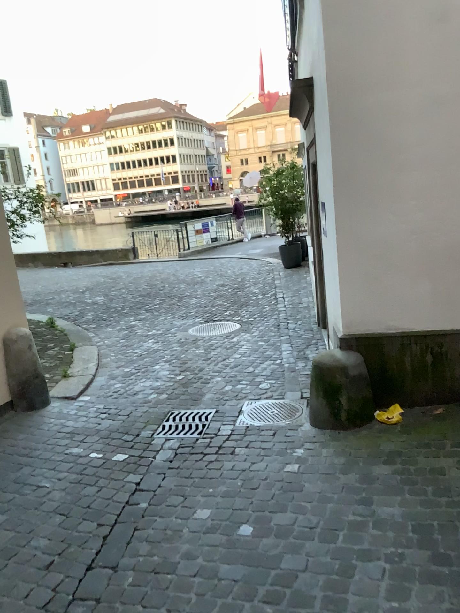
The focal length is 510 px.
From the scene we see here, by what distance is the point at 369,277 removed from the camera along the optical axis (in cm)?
350

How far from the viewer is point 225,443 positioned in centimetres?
350

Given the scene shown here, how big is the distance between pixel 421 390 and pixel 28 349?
3.17 meters

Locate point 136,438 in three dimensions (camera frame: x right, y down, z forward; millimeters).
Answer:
(-672, 1007, 3709)

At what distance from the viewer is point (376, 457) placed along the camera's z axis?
116 inches

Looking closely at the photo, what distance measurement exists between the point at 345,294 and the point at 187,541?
1917mm

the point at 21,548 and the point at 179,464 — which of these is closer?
the point at 21,548

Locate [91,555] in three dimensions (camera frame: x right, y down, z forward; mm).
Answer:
(-646, 1199, 2389)

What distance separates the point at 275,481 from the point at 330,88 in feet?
8.01

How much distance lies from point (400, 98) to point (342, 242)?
0.96 metres

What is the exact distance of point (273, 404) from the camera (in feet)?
13.7

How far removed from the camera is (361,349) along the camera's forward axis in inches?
142

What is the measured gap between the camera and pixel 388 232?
3402mm

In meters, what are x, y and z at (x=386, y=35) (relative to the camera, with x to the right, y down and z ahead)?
(0.96, -1.62, 3.13)

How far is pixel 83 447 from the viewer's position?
355 centimetres

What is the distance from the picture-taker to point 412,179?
3.29 m

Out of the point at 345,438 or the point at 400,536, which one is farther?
the point at 345,438

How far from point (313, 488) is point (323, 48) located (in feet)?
8.75

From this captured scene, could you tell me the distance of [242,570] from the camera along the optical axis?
214 cm

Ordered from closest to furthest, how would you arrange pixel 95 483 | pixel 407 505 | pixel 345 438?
pixel 407 505 < pixel 95 483 < pixel 345 438

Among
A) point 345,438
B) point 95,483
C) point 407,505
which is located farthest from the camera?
point 345,438

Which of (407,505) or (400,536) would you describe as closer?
(400,536)

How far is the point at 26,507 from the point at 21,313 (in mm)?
2013
